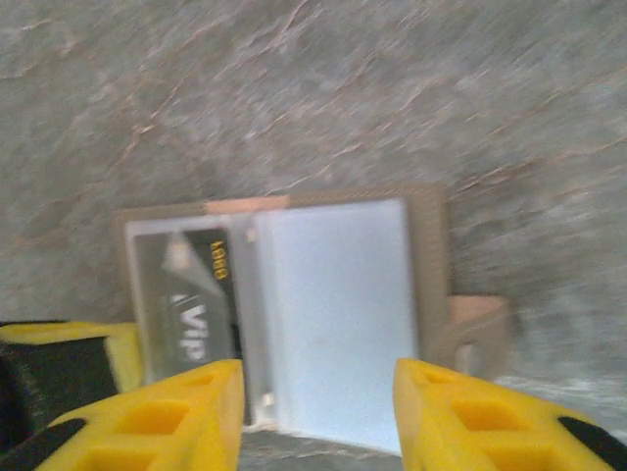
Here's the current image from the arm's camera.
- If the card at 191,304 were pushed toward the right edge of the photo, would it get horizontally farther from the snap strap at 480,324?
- no
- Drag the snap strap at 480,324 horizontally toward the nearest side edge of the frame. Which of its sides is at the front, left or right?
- right
